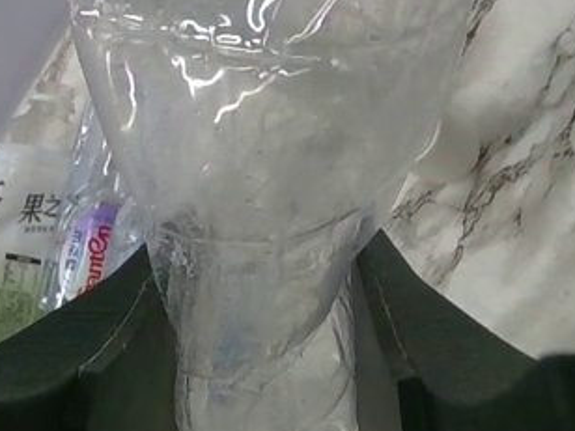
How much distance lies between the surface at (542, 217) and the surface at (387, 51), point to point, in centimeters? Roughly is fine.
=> 22
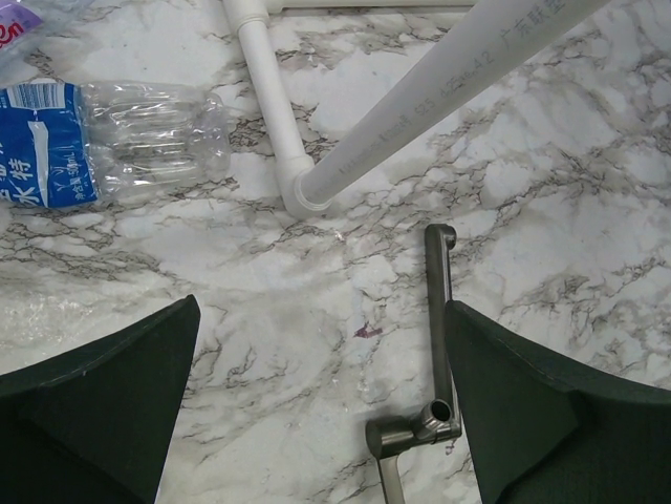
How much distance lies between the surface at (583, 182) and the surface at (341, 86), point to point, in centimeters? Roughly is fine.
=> 32
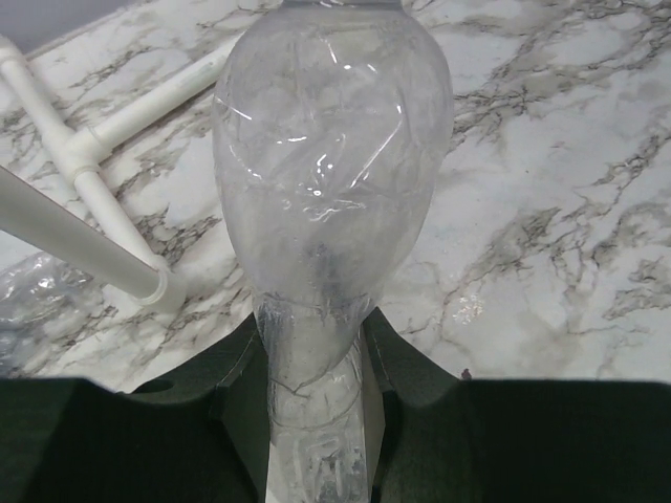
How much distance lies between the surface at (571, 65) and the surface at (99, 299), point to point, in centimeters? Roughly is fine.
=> 52
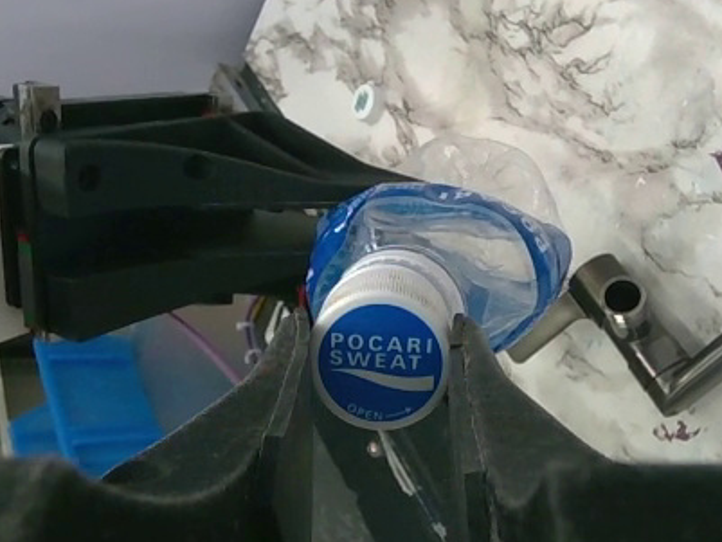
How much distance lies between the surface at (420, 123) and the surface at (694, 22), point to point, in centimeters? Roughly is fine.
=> 22
